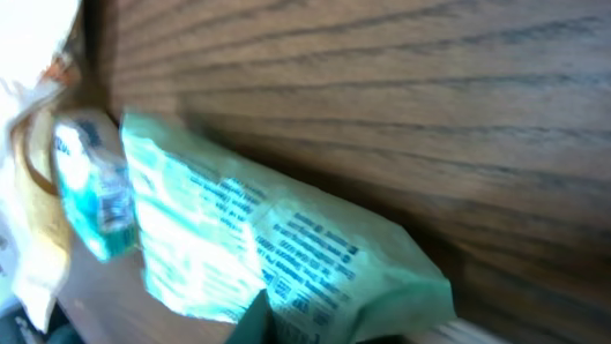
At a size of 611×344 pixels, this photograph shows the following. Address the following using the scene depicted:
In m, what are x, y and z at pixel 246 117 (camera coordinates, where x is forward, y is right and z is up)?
(0.124, -0.019, 0.018)

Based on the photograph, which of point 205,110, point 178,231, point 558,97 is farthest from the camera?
point 205,110

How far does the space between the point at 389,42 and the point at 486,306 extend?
0.205 ft

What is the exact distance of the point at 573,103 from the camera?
5.9 cm

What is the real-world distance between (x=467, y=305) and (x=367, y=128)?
4.8 cm

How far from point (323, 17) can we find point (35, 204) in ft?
0.631

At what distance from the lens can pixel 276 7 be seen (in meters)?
0.100

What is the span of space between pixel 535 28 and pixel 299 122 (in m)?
0.062

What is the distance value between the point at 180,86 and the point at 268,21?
59mm

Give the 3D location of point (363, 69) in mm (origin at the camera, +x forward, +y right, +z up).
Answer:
(86, 14, 24)

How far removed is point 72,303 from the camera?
58.8 cm

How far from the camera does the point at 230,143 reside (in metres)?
0.135

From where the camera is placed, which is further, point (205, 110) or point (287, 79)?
point (205, 110)

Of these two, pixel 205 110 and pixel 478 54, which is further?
pixel 205 110

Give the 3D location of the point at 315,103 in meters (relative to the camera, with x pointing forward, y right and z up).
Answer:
(0.100, 0.003, 0.018)

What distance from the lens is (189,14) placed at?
5.10 inches

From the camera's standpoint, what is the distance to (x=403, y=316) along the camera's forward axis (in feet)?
0.250

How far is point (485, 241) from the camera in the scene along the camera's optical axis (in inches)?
3.04

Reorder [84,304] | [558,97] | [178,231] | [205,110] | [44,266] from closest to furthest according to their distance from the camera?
[558,97] < [178,231] < [205,110] < [44,266] < [84,304]

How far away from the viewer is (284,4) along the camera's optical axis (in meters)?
0.097

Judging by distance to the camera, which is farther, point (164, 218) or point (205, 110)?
point (205, 110)

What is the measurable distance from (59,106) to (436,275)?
0.658 ft

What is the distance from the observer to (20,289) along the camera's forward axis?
0.221 metres
